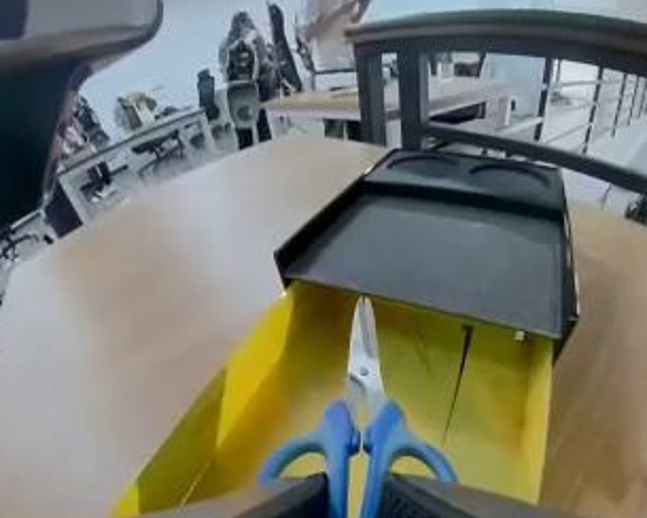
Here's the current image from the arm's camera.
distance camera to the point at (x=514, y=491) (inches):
5.0
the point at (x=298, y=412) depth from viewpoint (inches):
8.0
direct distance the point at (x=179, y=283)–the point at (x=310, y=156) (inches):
16.6
